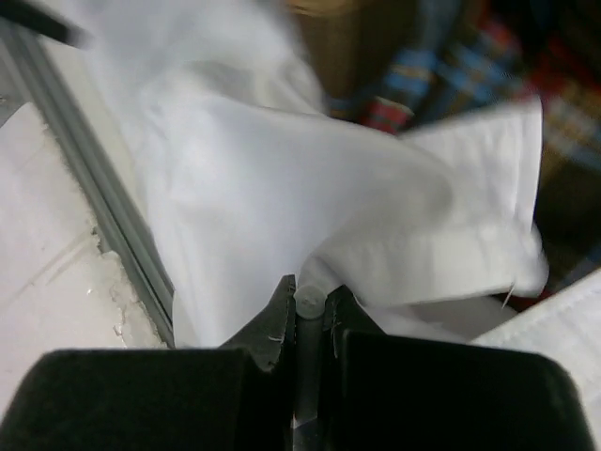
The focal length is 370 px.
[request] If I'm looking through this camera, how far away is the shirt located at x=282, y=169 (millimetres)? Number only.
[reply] 170
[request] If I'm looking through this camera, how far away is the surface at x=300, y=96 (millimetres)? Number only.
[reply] 221
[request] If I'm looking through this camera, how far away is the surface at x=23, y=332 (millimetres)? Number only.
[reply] 304
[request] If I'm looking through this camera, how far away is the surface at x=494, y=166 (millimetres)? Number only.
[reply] 147
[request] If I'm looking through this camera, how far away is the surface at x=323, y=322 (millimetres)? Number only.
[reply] 95
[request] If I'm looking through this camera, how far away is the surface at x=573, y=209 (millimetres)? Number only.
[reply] 196
